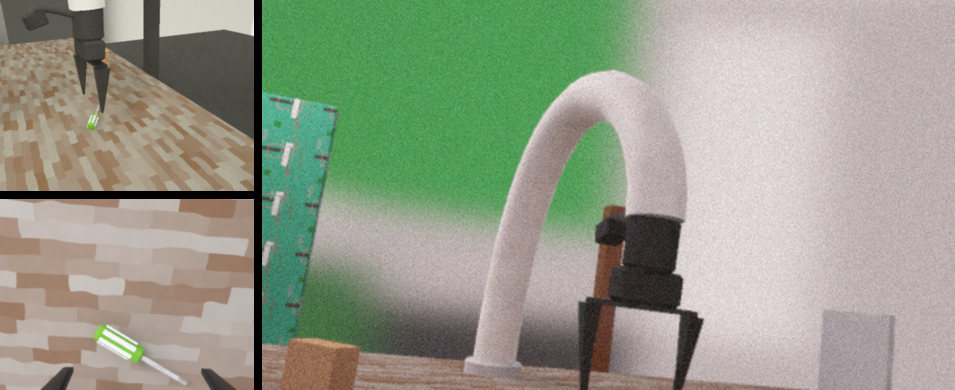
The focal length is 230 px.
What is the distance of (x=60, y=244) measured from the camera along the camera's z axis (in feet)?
0.670

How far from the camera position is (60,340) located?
21.9 centimetres

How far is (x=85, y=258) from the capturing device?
0.675 ft

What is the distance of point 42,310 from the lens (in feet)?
0.702

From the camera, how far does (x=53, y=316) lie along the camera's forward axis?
0.215 m

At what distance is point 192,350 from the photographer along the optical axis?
219mm

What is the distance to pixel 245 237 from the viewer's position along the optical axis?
20.2 centimetres

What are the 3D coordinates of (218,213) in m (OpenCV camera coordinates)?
(0.075, -0.065, 0.199)

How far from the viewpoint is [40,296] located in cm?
21.2

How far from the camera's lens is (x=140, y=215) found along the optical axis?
200 mm
